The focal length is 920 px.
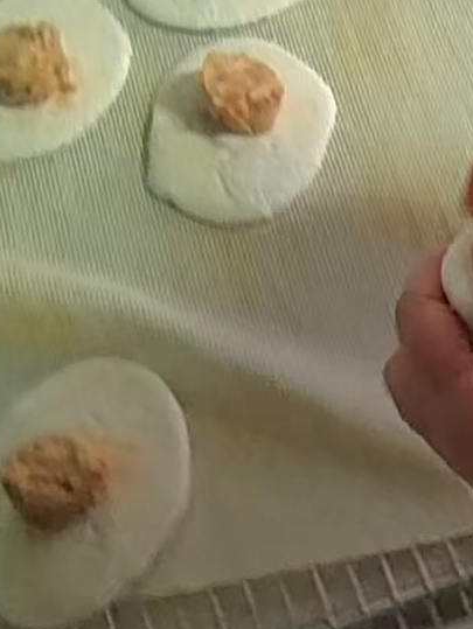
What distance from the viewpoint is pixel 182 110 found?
1.483ft

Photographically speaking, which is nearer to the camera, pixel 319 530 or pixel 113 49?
pixel 319 530

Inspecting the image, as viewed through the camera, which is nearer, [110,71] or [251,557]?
[251,557]

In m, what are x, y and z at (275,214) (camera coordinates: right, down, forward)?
(0.018, -0.047, 0.431)

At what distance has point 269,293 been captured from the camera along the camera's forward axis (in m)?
0.42

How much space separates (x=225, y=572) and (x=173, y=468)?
47mm

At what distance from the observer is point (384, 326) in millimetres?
415

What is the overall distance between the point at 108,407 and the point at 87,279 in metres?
0.06

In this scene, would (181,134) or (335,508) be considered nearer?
(335,508)

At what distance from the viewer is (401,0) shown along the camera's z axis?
47.2 centimetres

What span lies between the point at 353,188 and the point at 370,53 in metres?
0.08

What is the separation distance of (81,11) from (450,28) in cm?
19.2

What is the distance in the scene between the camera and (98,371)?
1.347 feet

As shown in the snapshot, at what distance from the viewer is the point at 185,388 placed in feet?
1.31

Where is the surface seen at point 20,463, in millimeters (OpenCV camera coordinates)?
(-86, 60, 381)

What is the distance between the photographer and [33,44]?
441 millimetres

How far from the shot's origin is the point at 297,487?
0.39 m

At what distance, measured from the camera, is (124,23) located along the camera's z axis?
47.4cm

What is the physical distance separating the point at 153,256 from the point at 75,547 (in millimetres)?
132

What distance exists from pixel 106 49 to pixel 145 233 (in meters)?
0.11

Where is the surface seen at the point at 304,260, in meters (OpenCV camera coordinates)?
(0.032, -0.025, 0.426)
